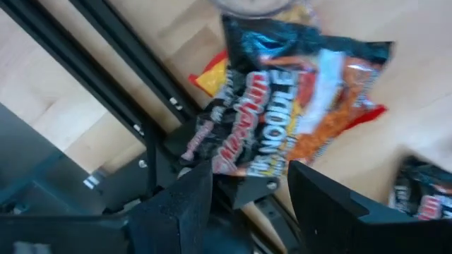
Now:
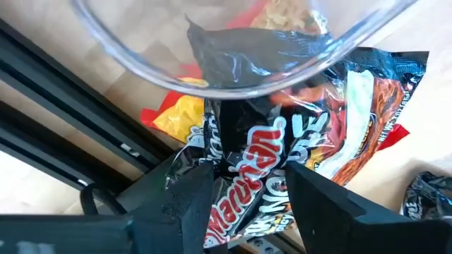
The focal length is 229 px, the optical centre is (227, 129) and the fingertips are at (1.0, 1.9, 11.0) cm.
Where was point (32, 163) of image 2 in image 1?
[107, 106]
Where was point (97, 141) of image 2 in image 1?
[155, 94]
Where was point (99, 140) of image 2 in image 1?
[157, 93]
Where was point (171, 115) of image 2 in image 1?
[209, 77]
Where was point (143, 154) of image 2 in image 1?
[184, 108]
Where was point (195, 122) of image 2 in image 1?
[222, 81]
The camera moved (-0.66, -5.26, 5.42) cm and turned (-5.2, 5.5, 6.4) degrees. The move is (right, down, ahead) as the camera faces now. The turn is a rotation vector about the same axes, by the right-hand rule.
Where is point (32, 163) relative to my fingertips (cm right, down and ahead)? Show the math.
In image 1: (107, 106)
Lens distortion: small
With the camera's turn undone = (107, 106) rotated by (5.2, -5.5, -6.4) degrees = (73, 99)
Parallax in y = 99 - 163 = -64 px
Pixels from centre = 99 - 129 = -30 px
Depth = (focal length * move down - pixels from centre * move ahead) / parallax = (229 * (-5.26) - (-30) * 5.42) / (-64) = (-1204.54 - (-162.6)) / (-64) = -1041.94 / (-64) = 16.3 cm
Right of the camera ≈ -14.1 cm
Down from the camera ≈ 2.5 cm
Offset = (right, down, depth) - fingertips = (-14.1, 2.5, 16.3) - (1.0, 1.9, 11.0) = (-15.1, 0.6, 5.3) cm
Between the fingers? no
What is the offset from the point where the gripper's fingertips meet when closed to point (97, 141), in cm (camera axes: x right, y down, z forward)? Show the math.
In image 1: (155, 94)
Lens distortion: small
With the camera's turn undone = (155, 94) rotated by (5.2, -5.5, -6.4) degrees = (124, 81)
Parallax in y = 81 - 141 = -60 px
Pixels from centre = 81 - 129 = -48 px
Depth = (focal length * move down - pixels from centre * move ahead) / parallax = (229 * (-5.26) - (-48) * 5.42) / (-60) = (-1204.54 - (-260.16)) / (-60) = -944.38 / (-60) = 15.7 cm
Right of the camera ≈ -9.1 cm
Down from the camera ≈ 0.9 cm
Offset = (right, down, depth) - fingertips = (-9.1, 0.9, 15.7) - (1.0, 1.9, 11.0) = (-10.1, -1.0, 4.7) cm
Between the fingers? no
